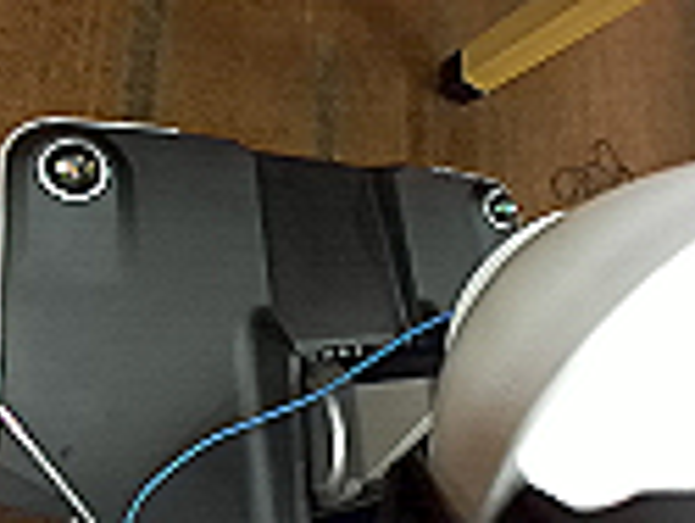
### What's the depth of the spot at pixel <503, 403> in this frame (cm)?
Approximately 10.1 cm.

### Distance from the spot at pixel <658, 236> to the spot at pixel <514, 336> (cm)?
Estimated: 3.5 cm.

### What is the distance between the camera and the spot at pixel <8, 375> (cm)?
39.1 cm.

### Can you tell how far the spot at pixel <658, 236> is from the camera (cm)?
That's 10.0 cm.

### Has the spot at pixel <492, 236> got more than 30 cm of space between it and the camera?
yes

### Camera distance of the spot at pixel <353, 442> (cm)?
Maybe 40.7 cm.

